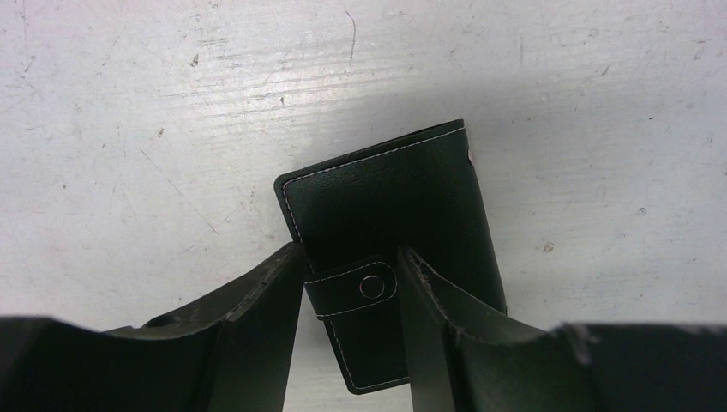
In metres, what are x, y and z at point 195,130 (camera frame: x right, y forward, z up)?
(-0.071, 0.158, 0.034)

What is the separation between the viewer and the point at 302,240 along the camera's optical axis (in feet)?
0.491

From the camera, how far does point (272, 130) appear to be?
0.516ft

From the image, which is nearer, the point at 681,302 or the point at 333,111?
the point at 333,111

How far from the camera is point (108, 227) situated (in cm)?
16.9

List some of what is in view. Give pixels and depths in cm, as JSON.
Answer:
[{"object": "card holder", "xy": [387, 206], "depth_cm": 14.6}]

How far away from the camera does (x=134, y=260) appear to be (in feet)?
0.569

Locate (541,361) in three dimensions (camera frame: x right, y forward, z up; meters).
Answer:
(0.019, 0.038, -0.016)

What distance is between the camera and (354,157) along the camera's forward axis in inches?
5.56

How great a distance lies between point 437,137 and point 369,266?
56mm

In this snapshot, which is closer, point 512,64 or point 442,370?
point 442,370

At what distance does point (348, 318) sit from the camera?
0.517 feet

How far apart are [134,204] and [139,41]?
69 millimetres

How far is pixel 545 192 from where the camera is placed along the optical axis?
0.163m

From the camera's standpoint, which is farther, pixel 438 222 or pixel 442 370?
pixel 438 222

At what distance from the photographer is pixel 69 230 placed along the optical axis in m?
0.170

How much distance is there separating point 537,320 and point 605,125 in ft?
0.308

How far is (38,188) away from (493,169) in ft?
0.666
